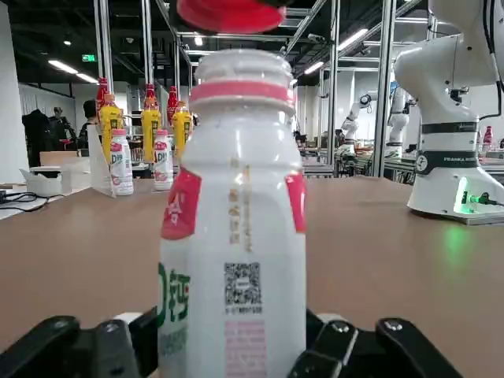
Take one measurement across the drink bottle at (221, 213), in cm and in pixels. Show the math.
Physical size ≈ 4.9 cm
Endpoints: (164, 213), (305, 213)
Apparent size = 305 − 164 = 141 px
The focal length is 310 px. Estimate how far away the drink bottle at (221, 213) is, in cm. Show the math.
Distance = focal length × physical size ÷ apparent size = 310 × 4.9 ÷ 141 = 10.8 cm
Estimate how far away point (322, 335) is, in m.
0.10
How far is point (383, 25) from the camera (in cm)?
134.8
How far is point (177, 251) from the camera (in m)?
0.10
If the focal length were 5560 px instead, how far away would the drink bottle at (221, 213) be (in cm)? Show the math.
Distance = focal length × physical size ÷ apparent size = 5560 × 4.9 ÷ 141 = 193.2 cm
